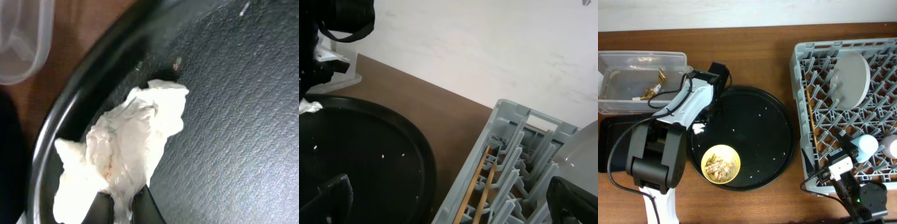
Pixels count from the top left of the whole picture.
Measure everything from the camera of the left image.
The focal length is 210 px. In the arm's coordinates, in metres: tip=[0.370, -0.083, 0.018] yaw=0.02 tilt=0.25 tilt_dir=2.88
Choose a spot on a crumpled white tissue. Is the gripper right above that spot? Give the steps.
Crumpled white tissue: at (125, 144)
Going straight down, the gripper lands at: (133, 162)
Gap right in the picture ≈ 0.000 m
Gap up in the picture ≈ 0.023 m
Picture right, in the arm's axes = (cos(yaw), sin(yaw)) = (cos(0.02), sin(0.02)) = (1.000, 0.020)
Picture up, in the arm's axes = (-sin(yaw), cos(yaw)) = (-0.020, 1.000)
Move = gap right × picture right + gap up × picture up = 0.000 × (1.000, 0.020) + 0.023 × (-0.020, 1.000) = (0.000, 0.023) m
Goal = tip + move = (0.370, -0.083) + (0.000, 0.023) = (0.370, -0.060) m
Distance to move = √(0.000² + 0.023²) = 0.023 m
Lined up (within 0.02 m)? 0.023 ≥ 0.02, so no
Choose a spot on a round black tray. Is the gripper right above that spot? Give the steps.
Round black tray: at (240, 129)
Going straight down, the gripper lands at: (133, 162)
Gap right in the picture ≈ 0.050 m
Gap up in the picture ≈ 0.027 m
Picture right, in the arm's axes = (cos(yaw), sin(yaw)) = (cos(0.02), sin(0.02)) = (1.000, 0.020)
Picture up, in the arm's axes = (-sin(yaw), cos(yaw)) = (-0.020, 1.000)
Move = gap right × picture right + gap up × picture up = 0.050 × (1.000, 0.020) + 0.027 × (-0.020, 1.000) = (0.049, 0.028) m
Goal = tip + move = (0.370, -0.083) + (0.049, 0.028) = (0.419, -0.055) m
Distance to move = √(0.049² + 0.028²) = 0.056 m
Lined up (within 0.02 m)? 0.056 ≥ 0.02, so no
